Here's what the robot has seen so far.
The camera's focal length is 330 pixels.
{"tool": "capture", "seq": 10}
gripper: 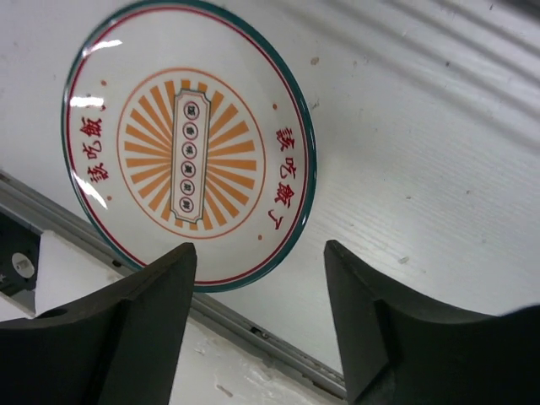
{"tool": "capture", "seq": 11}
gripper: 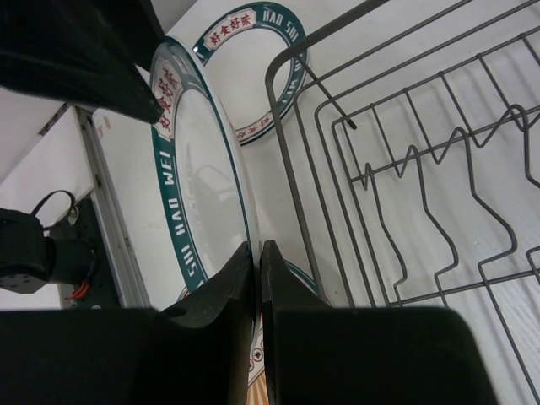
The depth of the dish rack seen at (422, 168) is 293 mm.
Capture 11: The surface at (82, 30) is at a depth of 143 mm.
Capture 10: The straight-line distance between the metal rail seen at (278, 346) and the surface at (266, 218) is 125 mm.
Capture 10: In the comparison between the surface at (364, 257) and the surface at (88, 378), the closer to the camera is the surface at (88, 378).
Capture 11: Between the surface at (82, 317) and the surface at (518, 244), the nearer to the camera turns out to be the surface at (82, 317).
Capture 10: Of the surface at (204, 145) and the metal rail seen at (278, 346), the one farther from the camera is the metal rail seen at (278, 346).
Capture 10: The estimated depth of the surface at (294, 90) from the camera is 204 mm.
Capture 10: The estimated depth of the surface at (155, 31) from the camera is 222 mm.
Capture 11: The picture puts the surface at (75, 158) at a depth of 553 mm.
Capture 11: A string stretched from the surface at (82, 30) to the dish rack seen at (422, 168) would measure 266 mm.
